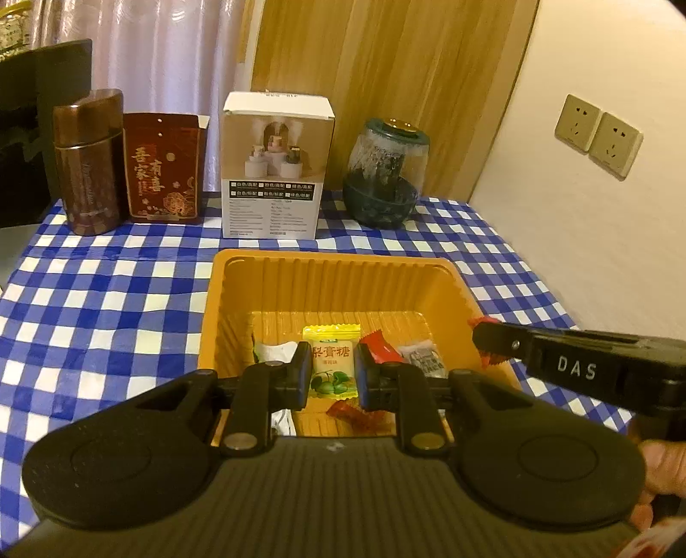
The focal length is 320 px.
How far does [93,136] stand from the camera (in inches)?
11.60

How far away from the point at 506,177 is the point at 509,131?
0.100 m

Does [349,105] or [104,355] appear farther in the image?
[349,105]

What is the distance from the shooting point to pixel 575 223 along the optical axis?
1.415 feet

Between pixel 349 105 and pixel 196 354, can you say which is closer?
pixel 196 354

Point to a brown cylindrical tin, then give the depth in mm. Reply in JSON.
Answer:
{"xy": [87, 161], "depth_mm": 304}

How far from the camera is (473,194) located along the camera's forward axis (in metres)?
0.682

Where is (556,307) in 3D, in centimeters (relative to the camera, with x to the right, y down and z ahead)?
(38.2, 6.2, 45.0)

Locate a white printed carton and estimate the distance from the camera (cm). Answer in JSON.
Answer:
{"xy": [276, 165], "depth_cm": 37.2}

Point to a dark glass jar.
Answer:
[388,171]

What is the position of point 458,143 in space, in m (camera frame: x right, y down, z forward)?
(0.255, -0.262, 0.580)

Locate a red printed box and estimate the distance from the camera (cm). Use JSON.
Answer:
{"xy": [165, 168], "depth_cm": 36.5}

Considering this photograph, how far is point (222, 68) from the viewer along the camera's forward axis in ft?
3.293

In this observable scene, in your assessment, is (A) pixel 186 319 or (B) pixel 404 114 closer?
(A) pixel 186 319

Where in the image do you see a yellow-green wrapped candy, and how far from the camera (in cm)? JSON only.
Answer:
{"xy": [332, 365], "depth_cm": 14.6}

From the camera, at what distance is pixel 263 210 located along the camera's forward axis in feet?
1.353

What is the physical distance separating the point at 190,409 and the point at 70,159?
41.7cm

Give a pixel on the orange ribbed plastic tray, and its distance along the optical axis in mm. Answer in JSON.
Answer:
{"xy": [343, 274], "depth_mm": 343}

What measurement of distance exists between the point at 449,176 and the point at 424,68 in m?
0.246

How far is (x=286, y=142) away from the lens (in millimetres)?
354

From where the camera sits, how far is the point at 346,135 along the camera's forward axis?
0.510 m

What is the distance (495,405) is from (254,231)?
1.308ft

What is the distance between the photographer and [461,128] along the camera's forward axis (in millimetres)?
556
